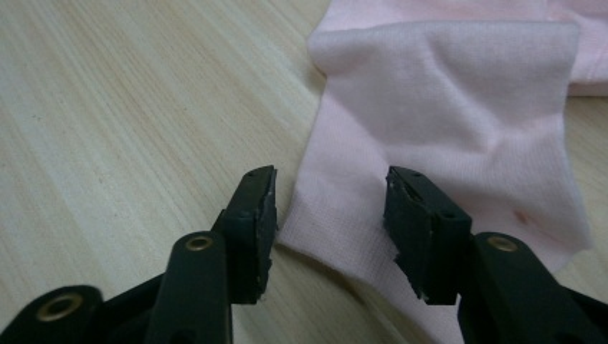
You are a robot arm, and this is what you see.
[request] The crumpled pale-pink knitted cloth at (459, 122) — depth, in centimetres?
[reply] 11.3 centimetres.
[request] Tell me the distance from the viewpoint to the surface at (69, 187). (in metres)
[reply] 0.117 metres.
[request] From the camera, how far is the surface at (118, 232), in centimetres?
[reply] 11.2 centimetres.
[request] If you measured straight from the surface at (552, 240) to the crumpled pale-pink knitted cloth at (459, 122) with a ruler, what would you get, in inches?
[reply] 1.9 inches.
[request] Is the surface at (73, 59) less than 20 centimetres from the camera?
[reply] Yes.
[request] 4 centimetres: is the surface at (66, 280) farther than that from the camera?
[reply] Yes.
